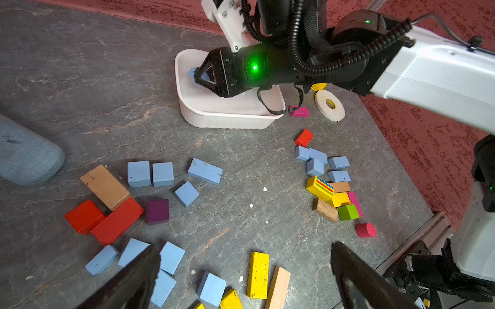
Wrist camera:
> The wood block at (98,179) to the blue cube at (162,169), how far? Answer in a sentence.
Between the wood block at (98,179) and the blue cube at (162,169), the distance is 8.2 centimetres.
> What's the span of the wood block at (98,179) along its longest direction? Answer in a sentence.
Judging from the image, the wood block at (98,179) is about 6.2 centimetres long.
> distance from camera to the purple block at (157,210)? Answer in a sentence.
The camera is separated from the purple block at (157,210) by 25.8 centimetres.
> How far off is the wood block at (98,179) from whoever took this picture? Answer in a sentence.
By my estimate, the wood block at (98,179) is 24.6 centimetres from the camera.
